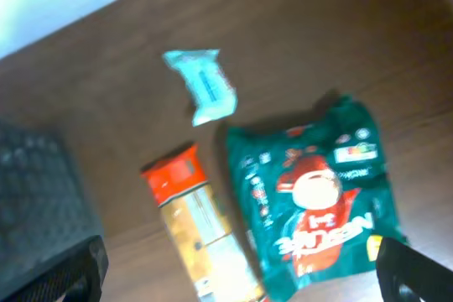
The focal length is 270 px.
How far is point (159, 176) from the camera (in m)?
0.40
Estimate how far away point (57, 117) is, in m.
0.48
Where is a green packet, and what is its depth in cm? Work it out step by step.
Position in the image: (310, 183)
Edges: (296, 127), (339, 277)
Span in pixels = √((339 - 296)² + (277 - 127)²) = 156 px
True span ≈ 20.0 cm
Depth = focal length · true span / span in pixels = 270 · 20.0 / 156 = 34.6 cm
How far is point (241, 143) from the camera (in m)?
0.37
